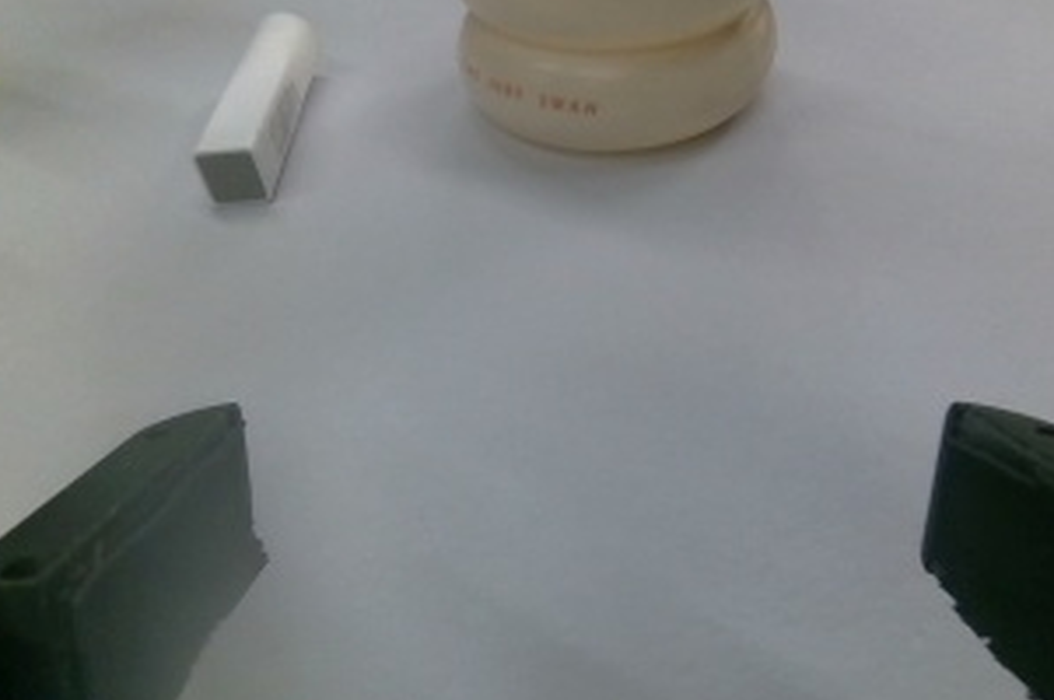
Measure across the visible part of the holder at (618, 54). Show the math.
True span ≈ 9.4 cm
Opposite edges: (463, 57), (772, 57)
Span in pixels = 772 − 463 = 309 px
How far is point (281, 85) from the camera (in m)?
0.250
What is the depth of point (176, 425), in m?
0.085
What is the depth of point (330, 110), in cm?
27.2
